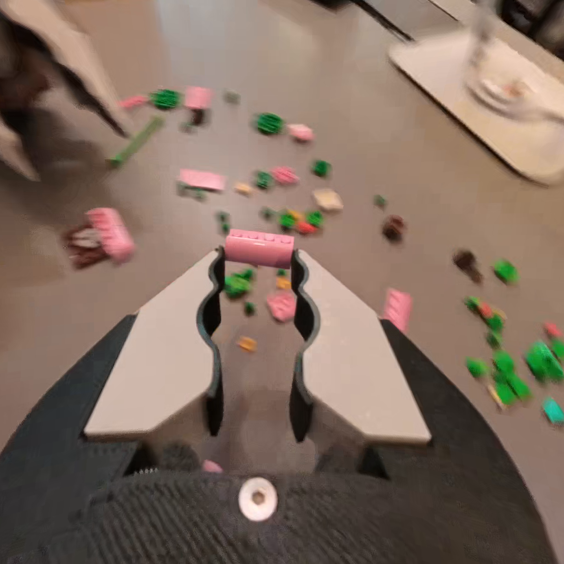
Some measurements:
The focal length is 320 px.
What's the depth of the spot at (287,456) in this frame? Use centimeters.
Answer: about 17.7cm
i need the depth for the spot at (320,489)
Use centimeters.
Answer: about 5.2cm
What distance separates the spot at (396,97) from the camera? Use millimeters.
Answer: about 348mm
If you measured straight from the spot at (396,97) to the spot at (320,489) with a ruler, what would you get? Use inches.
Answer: about 15.5in
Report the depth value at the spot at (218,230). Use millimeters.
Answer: about 239mm
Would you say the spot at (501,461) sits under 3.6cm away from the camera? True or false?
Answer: false
